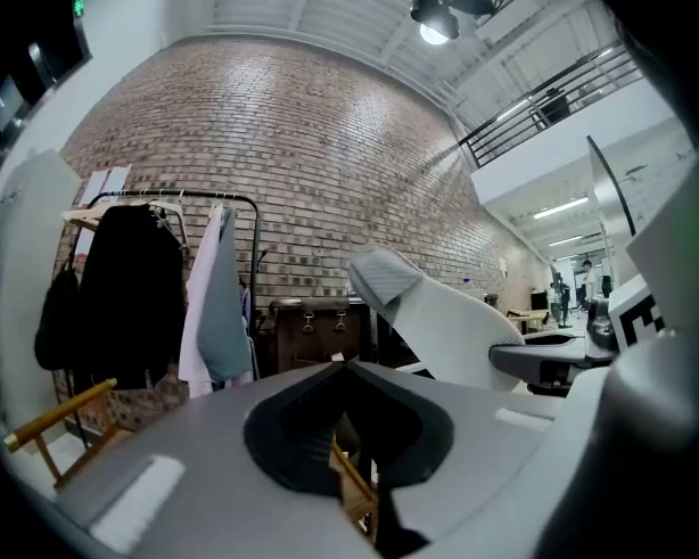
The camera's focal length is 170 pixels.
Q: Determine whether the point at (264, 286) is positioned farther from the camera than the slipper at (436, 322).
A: Yes.
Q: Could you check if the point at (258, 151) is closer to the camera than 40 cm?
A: No.
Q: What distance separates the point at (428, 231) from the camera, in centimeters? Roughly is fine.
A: 151
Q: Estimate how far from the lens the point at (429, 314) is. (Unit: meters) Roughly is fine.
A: 0.22
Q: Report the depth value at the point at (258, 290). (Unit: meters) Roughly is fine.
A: 0.84
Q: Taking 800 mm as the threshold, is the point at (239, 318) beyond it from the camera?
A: No.
